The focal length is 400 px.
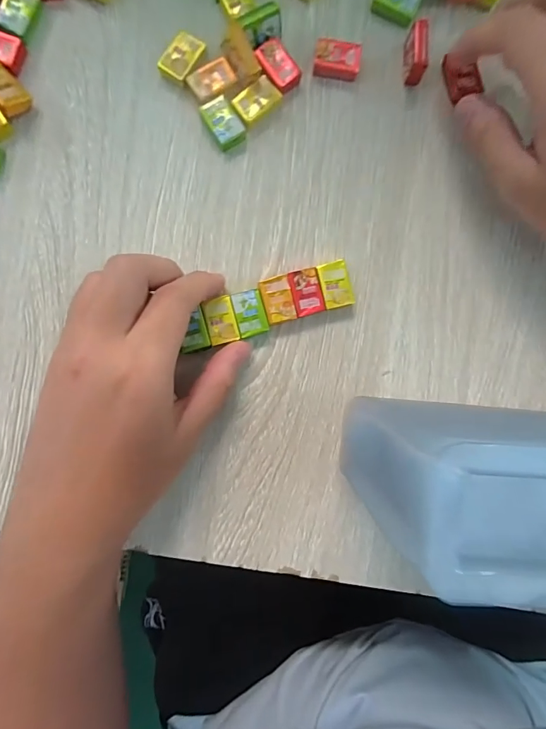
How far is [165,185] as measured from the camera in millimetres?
234

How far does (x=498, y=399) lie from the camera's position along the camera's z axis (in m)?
0.24

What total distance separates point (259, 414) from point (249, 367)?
0.03 m

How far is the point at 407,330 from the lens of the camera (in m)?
0.24

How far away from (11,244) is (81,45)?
0.12 metres

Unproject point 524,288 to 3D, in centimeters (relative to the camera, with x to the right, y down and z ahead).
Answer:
(15.1, -4.6, 24.1)

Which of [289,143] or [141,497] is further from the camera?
[289,143]

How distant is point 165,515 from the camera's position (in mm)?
233

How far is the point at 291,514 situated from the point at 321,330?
0.11m

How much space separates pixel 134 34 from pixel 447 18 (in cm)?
18.6

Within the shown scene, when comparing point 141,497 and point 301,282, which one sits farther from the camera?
point 301,282

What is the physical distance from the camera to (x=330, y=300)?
22.8 centimetres

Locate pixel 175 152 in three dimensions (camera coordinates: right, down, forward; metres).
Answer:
(-0.057, -0.123, 0.234)

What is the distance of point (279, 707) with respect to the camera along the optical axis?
322mm

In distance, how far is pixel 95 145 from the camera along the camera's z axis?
23.2 centimetres

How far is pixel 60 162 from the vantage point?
0.759 ft

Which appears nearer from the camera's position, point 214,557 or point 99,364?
point 99,364

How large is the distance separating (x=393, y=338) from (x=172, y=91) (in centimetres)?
19.3

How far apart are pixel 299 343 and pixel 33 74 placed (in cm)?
21.5

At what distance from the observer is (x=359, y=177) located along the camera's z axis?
0.777ft

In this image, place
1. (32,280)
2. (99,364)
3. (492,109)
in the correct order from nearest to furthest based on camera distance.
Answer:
(99,364) → (492,109) → (32,280)

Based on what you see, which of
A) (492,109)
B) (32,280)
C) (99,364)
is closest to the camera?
(99,364)

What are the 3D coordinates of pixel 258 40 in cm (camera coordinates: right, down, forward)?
(-0.8, -18.3, 22.7)
